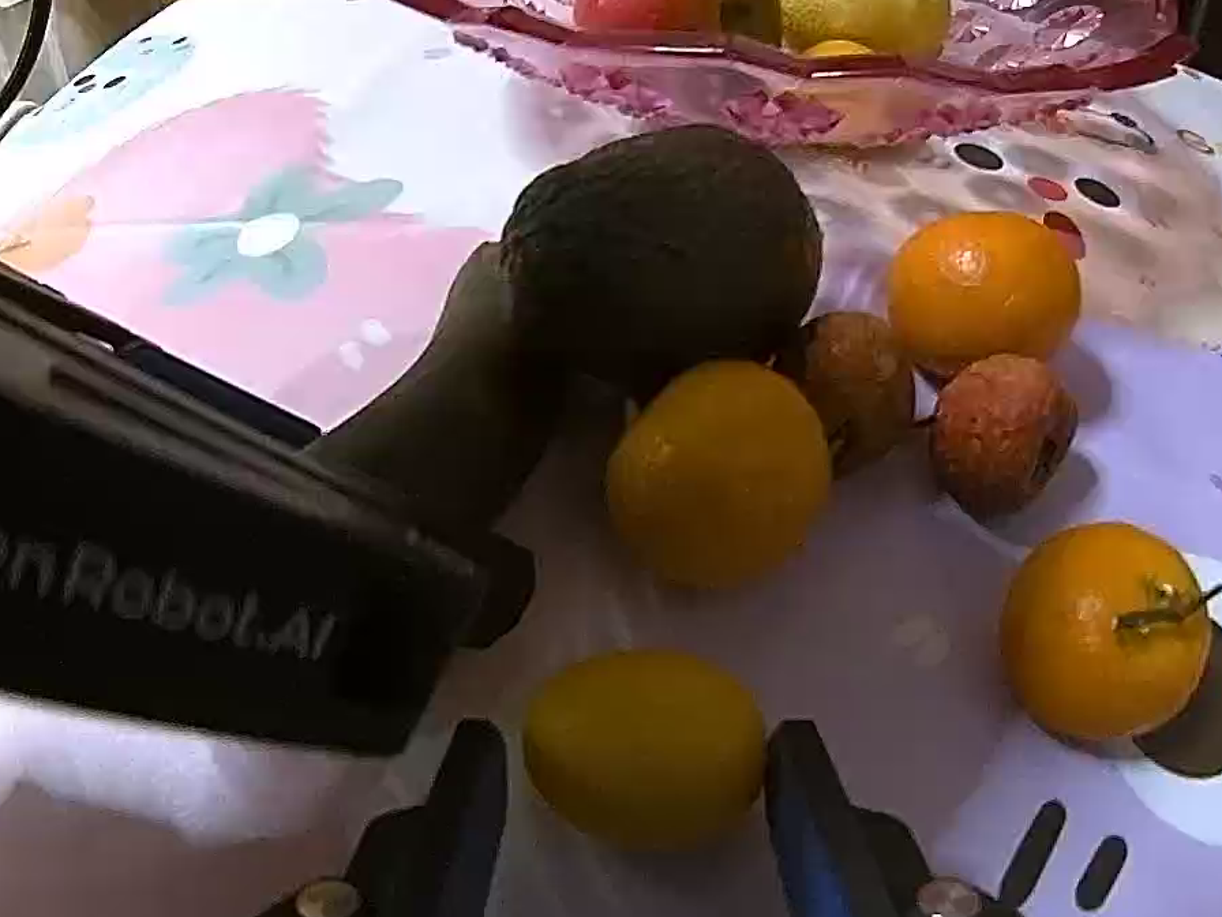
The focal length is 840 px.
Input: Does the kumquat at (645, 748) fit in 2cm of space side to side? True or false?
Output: false
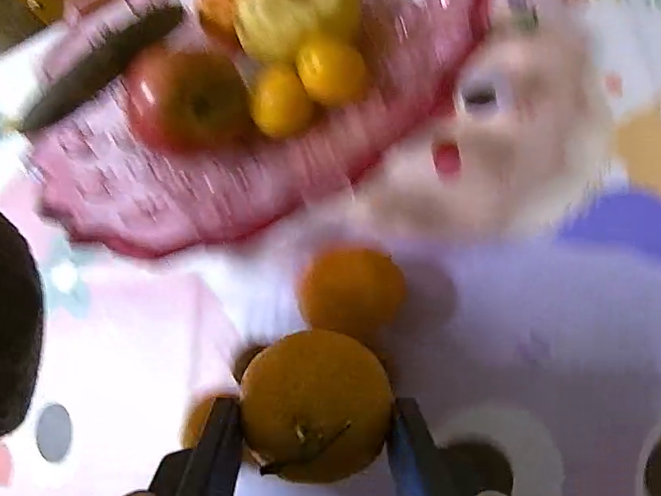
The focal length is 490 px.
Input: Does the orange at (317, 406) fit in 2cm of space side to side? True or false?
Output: false
